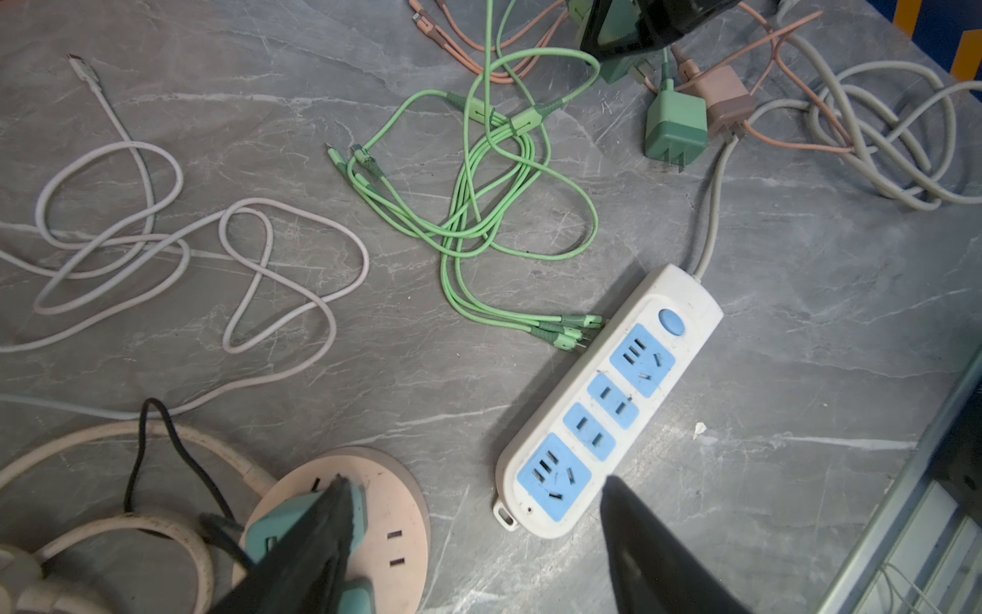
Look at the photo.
What's the distance between the gripper's fingertips and the round pink socket at pixel (393,510) in millimetres?
=> 123
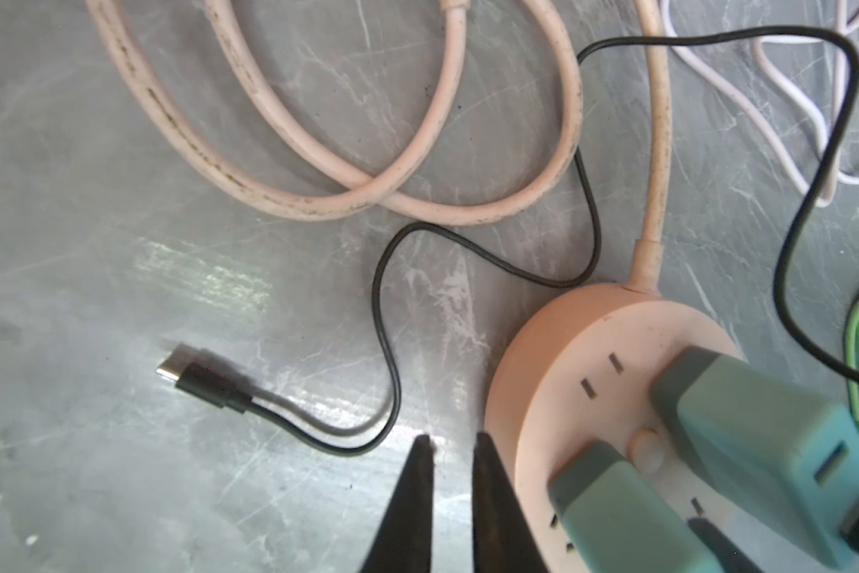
What's the distance between the gripper's fingertips and the round pink socket hub at pixel (577,361) in millimetres?
=> 56
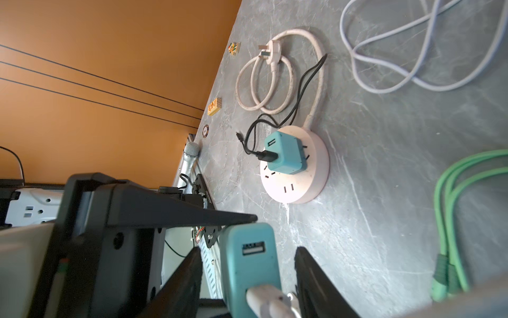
What's the distance between the gripper's fingertips and the round pink socket at pixel (302,189) in millimetres?
=> 141
